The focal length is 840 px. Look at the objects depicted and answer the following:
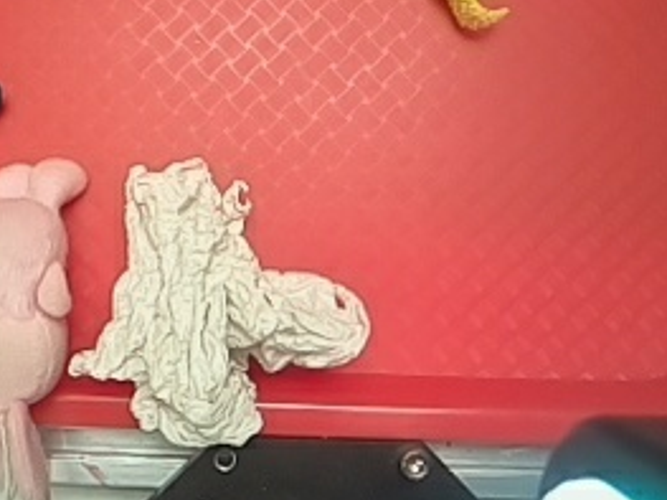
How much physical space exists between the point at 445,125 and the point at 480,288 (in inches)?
2.23

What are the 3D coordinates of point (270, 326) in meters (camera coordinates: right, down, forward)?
(-0.019, 0.023, 0.257)

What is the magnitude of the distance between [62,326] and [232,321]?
0.053 meters

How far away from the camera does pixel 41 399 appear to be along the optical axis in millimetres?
258

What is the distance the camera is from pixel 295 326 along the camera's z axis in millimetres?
262

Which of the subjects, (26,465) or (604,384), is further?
(604,384)

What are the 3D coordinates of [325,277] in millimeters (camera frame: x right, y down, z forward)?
(-2, 10, 289)

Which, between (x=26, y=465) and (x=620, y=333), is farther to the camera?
(x=620, y=333)

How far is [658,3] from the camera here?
12.07 inches

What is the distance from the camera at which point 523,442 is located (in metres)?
0.289

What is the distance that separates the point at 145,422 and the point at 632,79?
0.203 metres

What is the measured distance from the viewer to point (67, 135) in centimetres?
27.7

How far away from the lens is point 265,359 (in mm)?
265

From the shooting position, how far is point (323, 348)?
263mm

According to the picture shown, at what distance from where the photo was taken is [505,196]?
0.298 metres

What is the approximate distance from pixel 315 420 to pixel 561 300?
3.71 inches

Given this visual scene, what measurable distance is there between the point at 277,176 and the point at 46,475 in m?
0.123

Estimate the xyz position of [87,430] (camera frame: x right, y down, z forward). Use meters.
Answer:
(-0.081, 0.061, 0.274)

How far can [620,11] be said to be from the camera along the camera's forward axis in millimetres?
305

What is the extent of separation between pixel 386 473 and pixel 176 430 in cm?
7.4
